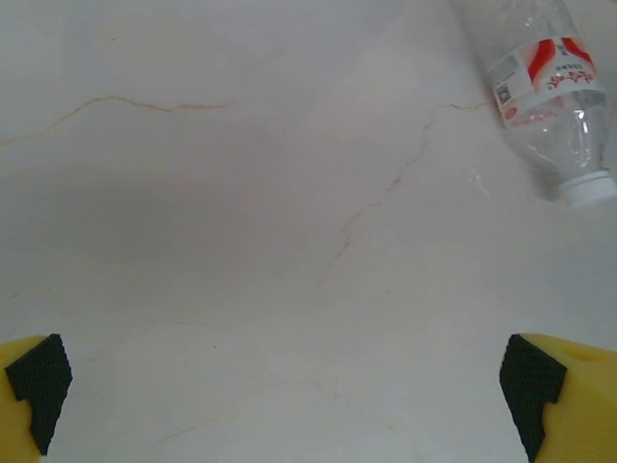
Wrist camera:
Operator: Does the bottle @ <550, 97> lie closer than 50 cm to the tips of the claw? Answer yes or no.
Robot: Yes.
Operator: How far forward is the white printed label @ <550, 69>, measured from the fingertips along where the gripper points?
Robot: The along-axis distance from the fingertips to the white printed label @ <550, 69> works out to 0.247 m.
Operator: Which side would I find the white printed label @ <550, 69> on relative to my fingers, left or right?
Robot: From the hand's current position, the white printed label @ <550, 69> is to the right.
